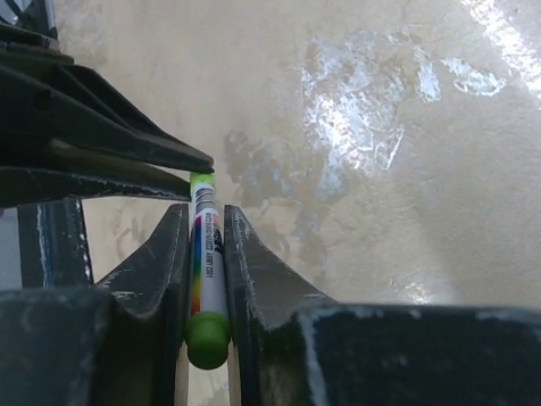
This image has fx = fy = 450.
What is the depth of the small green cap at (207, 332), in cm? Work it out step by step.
True span ≈ 1.1 cm
Endpoints: (207, 312), (207, 369)
Span in pixels = 369 − 312 = 57 px
Distance = focal length × true span / span in pixels = 450 × 1.1 / 57 = 8.7 cm
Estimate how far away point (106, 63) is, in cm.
45.5
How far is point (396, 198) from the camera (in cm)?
23.3
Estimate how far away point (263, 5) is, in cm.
32.4
